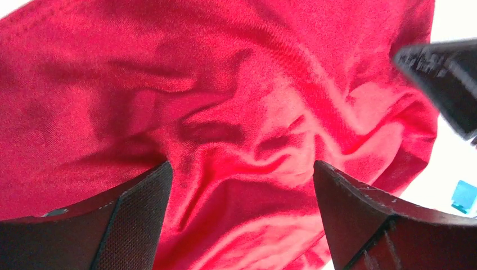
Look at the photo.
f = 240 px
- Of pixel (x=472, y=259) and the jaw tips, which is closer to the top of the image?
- the jaw tips
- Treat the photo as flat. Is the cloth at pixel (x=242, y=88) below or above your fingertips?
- above
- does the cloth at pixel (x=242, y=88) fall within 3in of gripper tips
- yep
